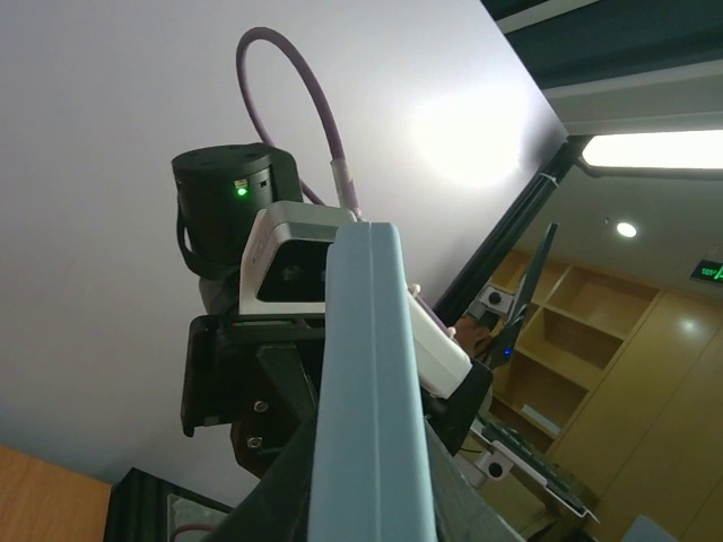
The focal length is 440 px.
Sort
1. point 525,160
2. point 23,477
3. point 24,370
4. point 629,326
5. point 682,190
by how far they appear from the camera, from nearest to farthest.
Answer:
point 23,477 → point 24,370 → point 525,160 → point 682,190 → point 629,326

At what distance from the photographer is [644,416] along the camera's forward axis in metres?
3.12

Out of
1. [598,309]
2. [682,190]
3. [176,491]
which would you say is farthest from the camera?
[598,309]

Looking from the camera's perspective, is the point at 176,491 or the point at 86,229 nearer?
the point at 86,229

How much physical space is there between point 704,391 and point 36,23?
3833 mm

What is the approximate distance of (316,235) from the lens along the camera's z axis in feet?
0.58

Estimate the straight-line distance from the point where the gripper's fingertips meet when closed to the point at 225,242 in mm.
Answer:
189

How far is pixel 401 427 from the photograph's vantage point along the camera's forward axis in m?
0.07

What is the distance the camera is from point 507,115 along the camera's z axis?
0.80 metres

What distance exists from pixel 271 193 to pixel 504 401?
13.431 feet

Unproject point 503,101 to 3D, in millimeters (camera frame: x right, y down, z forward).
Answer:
(261, -308, 790)

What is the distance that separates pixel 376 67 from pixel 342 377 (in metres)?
0.69

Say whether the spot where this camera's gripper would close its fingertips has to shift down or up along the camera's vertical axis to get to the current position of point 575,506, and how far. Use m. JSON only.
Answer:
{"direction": "down", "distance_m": 0.262}

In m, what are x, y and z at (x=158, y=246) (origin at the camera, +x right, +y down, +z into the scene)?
(-0.281, -0.036, 0.621)

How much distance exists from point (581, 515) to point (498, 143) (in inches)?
23.69

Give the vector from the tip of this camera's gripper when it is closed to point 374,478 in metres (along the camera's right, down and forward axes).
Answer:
(0.001, -0.007, -0.036)

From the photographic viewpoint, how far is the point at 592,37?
2.38 m

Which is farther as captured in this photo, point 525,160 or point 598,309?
point 598,309

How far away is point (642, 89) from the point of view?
225.2 centimetres

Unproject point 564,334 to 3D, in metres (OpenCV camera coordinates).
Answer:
(1.851, 0.560, 3.945)

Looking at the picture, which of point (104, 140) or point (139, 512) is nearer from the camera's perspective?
point (104, 140)

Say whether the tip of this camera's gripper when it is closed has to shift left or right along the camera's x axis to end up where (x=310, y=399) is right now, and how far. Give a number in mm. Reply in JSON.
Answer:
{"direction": "left", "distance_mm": 22}

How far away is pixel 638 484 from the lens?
9.472ft

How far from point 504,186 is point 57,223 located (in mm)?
730

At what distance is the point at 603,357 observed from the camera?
11.722 feet

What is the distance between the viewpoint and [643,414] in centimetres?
312.3

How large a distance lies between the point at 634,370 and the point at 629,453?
639 mm
